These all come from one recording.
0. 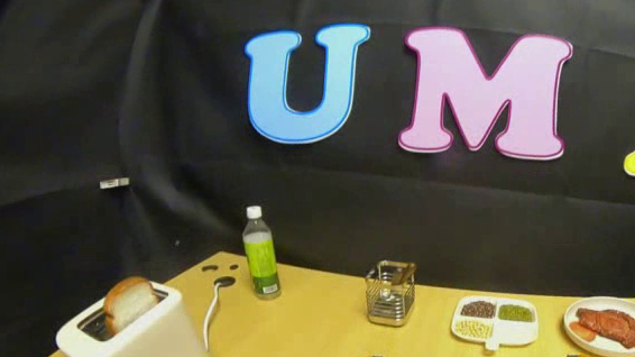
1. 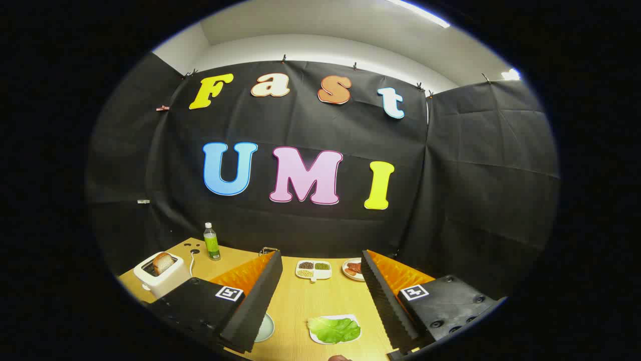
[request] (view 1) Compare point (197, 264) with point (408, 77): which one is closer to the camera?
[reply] point (197, 264)
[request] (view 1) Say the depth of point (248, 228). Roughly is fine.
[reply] 0.80 metres
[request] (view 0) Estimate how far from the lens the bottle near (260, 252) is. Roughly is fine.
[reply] 0.76 metres
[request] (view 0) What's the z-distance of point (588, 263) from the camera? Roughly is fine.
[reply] 0.63 metres
